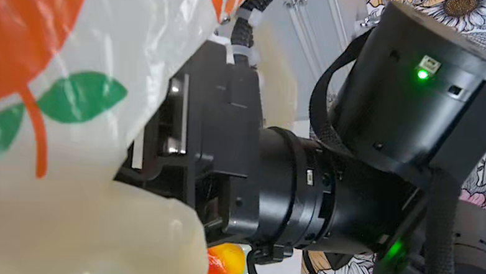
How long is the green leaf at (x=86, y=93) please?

17 mm

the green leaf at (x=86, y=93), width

12 mm

